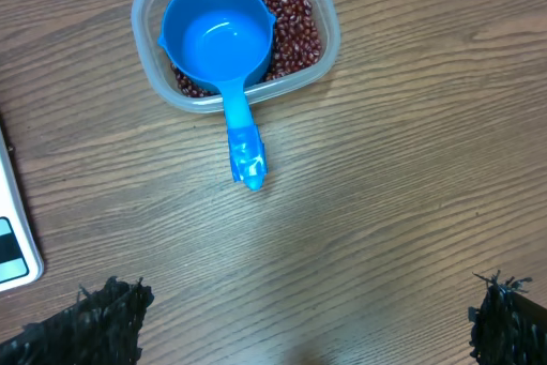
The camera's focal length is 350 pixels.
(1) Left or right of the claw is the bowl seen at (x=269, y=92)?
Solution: Confirmed: left.
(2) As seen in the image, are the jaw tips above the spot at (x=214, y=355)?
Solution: Yes.
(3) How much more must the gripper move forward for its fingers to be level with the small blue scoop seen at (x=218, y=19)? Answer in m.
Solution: Still 0.28 m.
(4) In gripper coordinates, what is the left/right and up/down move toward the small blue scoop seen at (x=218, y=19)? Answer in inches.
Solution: You'd move 4 in left and 3 in up.
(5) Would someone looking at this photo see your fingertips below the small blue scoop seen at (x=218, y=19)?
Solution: Yes.
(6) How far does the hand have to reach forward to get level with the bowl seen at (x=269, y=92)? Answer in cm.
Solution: Roughly 22 cm.
